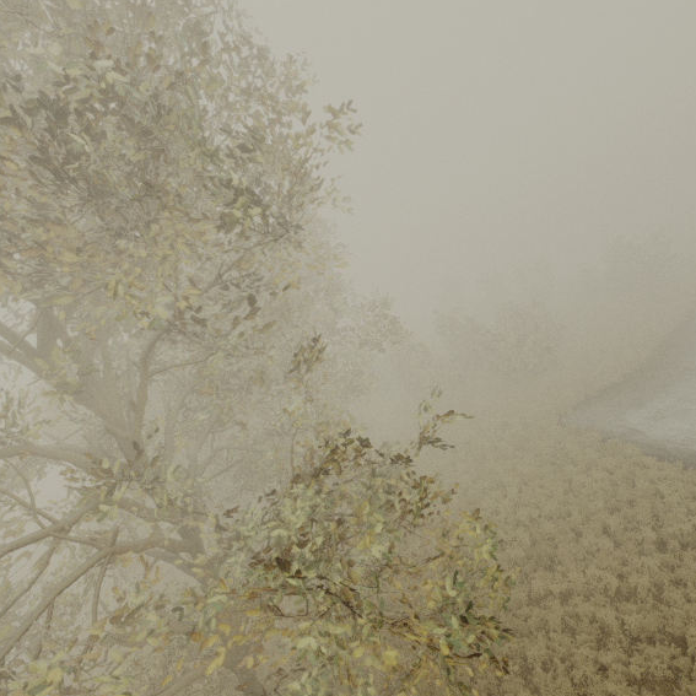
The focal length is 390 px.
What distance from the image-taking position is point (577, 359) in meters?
27.0

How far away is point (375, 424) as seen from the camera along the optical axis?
97.5ft

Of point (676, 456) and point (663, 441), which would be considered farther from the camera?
point (663, 441)

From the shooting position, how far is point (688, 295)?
30103mm

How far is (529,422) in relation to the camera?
2184 centimetres

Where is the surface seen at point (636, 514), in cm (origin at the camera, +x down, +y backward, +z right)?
(568, -1335, 988)

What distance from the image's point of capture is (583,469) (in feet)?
54.0

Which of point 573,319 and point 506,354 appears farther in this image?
point 573,319

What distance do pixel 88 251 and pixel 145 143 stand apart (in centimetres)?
181

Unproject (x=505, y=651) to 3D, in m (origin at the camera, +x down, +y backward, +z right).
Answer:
(8.11, -10.77, 4.24)

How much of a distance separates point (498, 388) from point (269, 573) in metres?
26.1

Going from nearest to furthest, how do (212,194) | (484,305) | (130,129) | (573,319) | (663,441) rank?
(130,129) < (212,194) < (663,441) < (573,319) < (484,305)

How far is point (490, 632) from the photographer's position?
23.1 ft

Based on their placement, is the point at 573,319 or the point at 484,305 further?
the point at 484,305

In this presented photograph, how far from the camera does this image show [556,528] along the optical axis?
1413cm

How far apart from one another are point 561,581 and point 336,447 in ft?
35.2

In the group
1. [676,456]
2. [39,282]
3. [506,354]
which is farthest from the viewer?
[506,354]

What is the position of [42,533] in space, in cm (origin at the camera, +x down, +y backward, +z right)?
(284, -636, -471)

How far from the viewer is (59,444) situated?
33.0 feet

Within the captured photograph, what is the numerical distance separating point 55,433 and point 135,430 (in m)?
12.8

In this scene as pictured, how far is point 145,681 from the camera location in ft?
36.6
